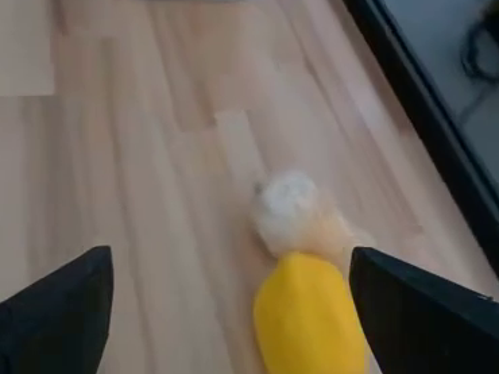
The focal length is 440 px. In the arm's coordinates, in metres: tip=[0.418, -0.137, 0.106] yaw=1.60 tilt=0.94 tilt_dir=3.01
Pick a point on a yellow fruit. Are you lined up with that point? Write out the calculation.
Yellow fruit: pixel (306, 320)
Spot straight below the gripper: (165, 358)
Offset right in the picture ~ 0.053 m
Offset up in the picture ~ 0.009 m
Picture right, in the arm's axes = (cos(yaw), sin(yaw)) = (cos(1.60), sin(1.60)) = (-0.029, 1.000)
Picture up, in the arm's axes = (-sin(yaw), cos(yaw)) = (-1.000, -0.029)
Move = offset right * picture right + offset up * picture up = 0.053 * (-0.029, 1.000) + 0.009 * (-1.000, -0.029) = (-0.011, 0.053) m
Goal = tip + move = (0.418, -0.137) + (-0.011, 0.053) = (0.407, -0.084) m
Distance to move = sqrt((-0.011)**2 + 0.053**2) = 0.054 m
Lined up (within 0.02 m)? 0.054 >= 0.02, so no
